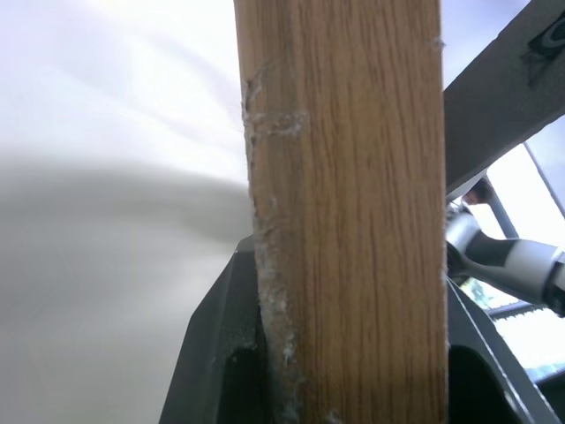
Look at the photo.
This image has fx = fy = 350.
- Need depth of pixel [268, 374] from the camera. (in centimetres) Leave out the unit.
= 6.1
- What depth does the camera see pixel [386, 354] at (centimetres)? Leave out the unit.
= 5.8
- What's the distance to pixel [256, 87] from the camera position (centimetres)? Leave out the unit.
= 6.0
